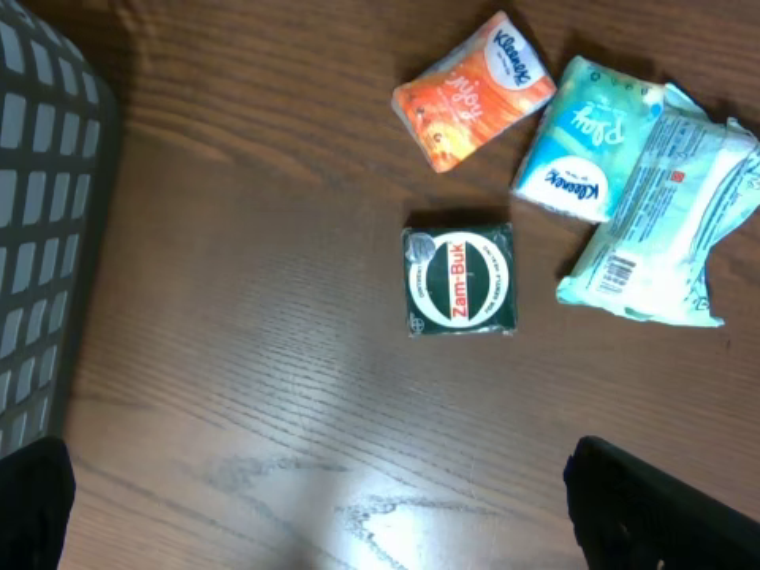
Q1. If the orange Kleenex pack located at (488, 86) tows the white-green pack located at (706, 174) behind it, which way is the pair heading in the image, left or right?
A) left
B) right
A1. A

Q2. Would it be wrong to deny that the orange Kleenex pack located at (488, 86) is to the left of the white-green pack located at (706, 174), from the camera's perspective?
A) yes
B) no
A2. A

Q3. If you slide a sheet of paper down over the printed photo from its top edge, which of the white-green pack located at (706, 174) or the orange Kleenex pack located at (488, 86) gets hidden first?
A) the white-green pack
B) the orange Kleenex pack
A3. B

